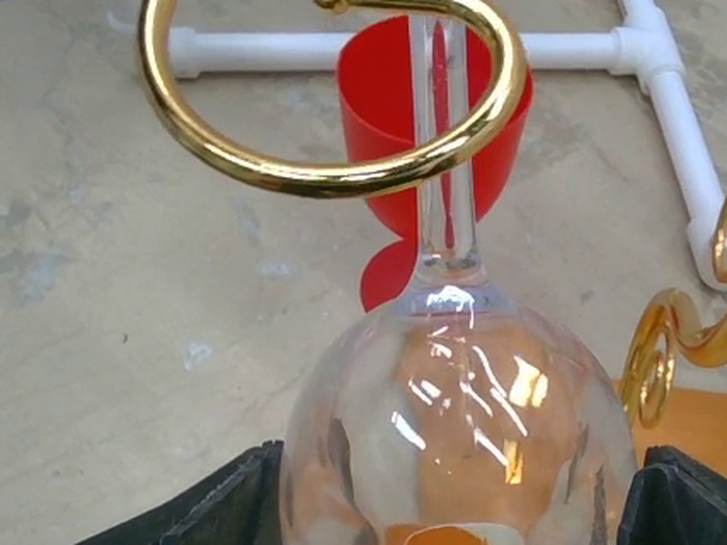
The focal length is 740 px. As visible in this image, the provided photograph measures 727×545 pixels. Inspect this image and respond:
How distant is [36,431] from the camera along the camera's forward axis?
41.4 cm

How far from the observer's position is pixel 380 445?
0.363 feet

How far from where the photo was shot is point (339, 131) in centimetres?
52.1

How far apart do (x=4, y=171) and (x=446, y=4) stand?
47.8 centimetres

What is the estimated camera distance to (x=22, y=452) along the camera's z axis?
0.41 m

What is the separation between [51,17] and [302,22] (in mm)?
181

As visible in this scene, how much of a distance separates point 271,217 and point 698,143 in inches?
11.26

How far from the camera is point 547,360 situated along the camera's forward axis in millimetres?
115

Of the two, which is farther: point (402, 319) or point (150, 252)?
point (150, 252)

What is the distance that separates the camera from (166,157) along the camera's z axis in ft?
1.68

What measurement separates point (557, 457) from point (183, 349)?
351 mm

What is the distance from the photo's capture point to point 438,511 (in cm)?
10.8

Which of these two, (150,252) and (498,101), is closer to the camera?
(498,101)

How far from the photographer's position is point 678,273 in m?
0.45

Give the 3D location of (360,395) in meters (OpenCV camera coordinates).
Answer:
(0.000, 0.019, 0.115)

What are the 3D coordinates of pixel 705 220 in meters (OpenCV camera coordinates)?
(0.211, -0.033, 0.433)

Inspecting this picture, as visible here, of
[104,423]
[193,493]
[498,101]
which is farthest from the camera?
[104,423]

